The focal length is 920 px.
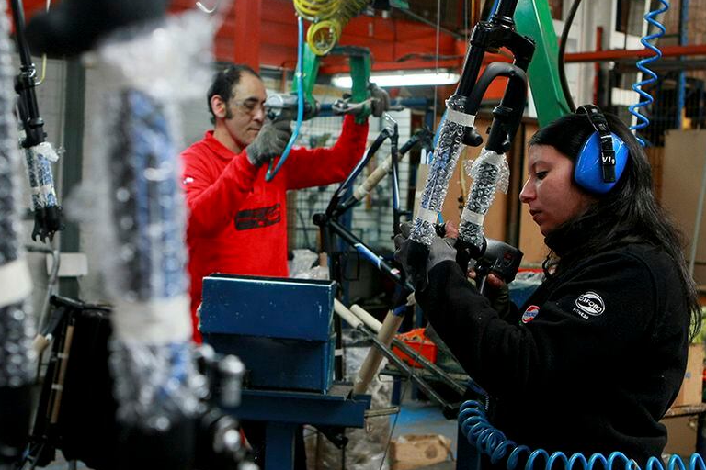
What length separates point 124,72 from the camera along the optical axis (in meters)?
0.63

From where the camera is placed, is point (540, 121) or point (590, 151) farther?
point (540, 121)

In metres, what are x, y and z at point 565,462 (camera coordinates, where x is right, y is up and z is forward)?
(0.39, -0.42, 1.67)

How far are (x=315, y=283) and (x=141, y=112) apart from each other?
5.52 ft

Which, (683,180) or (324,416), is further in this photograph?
(683,180)

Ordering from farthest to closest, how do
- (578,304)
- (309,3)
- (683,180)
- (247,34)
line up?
(683,180) → (247,34) → (309,3) → (578,304)

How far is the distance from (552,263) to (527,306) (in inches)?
6.6

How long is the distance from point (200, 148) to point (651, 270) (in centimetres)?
171

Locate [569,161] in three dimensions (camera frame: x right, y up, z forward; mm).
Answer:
(432, 148, 1822)

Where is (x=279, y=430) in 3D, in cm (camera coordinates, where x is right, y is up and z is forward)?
(-20, -52, 245)

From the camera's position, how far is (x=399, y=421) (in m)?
5.69

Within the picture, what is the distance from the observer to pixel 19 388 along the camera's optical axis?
70 cm

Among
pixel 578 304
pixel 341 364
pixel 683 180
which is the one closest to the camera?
pixel 578 304

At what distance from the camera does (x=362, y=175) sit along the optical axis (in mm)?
7567

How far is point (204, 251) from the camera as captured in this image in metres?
2.86

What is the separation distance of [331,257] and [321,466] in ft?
3.18

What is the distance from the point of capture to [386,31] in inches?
301

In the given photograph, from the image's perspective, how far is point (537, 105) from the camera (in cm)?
232

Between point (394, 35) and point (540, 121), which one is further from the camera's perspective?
point (394, 35)

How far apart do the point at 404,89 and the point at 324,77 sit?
77 cm

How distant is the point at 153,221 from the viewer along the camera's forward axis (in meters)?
0.63

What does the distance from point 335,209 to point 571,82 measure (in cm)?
438

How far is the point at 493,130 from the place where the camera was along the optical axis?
177 cm
